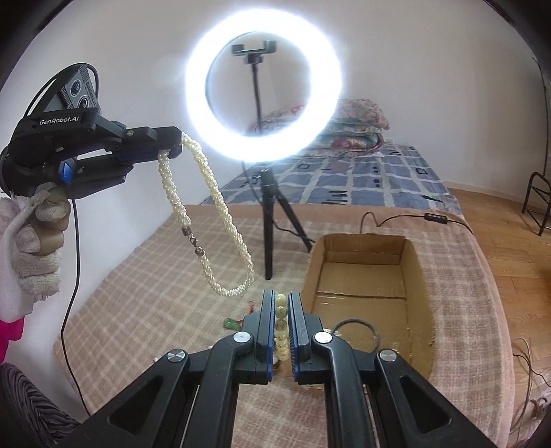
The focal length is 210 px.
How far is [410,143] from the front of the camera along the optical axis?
1.207 m

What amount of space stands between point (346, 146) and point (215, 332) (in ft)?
3.490

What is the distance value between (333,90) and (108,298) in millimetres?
669

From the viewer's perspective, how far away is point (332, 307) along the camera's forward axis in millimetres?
314

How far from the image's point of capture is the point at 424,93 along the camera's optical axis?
3.063 ft

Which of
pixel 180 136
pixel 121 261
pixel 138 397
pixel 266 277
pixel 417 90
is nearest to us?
pixel 138 397

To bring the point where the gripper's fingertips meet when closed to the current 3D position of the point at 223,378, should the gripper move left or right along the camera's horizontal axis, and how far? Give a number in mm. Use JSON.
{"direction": "left", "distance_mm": 17}

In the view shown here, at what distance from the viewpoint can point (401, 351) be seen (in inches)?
8.61

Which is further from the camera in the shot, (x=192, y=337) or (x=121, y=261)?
(x=121, y=261)

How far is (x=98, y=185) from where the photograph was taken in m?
0.146

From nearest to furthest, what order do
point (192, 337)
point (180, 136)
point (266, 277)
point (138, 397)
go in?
point (138, 397)
point (180, 136)
point (192, 337)
point (266, 277)

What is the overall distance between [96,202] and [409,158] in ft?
4.595

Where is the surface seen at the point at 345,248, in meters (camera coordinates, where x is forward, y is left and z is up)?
(0.374, -0.126, -0.015)

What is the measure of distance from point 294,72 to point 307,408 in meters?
1.761

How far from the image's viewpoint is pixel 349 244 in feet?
1.208

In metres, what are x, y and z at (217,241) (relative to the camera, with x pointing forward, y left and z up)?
(0.547, 0.156, -0.003)

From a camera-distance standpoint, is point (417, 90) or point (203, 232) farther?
point (417, 90)

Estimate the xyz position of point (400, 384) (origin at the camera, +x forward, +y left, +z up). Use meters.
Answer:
(0.045, -0.038, -0.044)

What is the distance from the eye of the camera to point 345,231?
0.476 meters

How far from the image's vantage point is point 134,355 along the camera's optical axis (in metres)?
0.287

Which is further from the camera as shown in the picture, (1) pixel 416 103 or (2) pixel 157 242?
(1) pixel 416 103

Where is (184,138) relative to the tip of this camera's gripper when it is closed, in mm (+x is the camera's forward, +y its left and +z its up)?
(3, 69, 111)

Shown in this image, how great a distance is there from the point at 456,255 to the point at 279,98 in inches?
62.02

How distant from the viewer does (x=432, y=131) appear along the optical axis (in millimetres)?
1069

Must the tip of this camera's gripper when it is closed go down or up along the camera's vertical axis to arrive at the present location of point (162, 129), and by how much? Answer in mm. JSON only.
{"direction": "up", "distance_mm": 116}

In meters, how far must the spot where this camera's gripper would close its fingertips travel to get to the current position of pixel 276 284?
0.261

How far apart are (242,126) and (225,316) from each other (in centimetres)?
107.7
